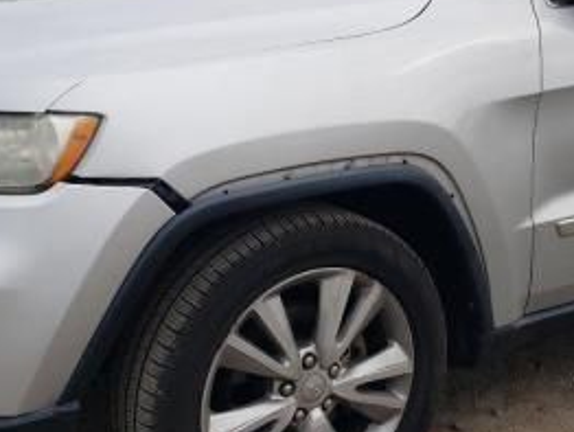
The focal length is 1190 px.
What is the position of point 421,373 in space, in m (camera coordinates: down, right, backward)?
(0.37, 0.32, -2.79)

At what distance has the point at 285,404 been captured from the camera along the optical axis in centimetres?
261

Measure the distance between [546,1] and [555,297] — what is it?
29.9 inches

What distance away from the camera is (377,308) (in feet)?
8.84

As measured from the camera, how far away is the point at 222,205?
7.87 ft

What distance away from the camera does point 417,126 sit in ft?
8.59

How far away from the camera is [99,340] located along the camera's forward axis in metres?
2.37

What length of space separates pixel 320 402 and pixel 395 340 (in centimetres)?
23

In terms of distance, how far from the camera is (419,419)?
9.31 ft

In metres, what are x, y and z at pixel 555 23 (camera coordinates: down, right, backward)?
(-0.47, 0.65, -2.85)

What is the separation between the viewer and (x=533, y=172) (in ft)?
9.35

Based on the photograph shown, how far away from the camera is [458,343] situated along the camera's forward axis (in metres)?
2.97

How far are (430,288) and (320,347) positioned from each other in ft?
1.01

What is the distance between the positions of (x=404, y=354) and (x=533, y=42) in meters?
0.80

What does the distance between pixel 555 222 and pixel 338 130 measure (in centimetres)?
71

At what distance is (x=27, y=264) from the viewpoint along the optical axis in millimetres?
2277

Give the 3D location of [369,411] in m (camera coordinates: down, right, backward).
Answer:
(0.45, 0.19, -2.76)

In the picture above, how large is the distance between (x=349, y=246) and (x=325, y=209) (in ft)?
0.32
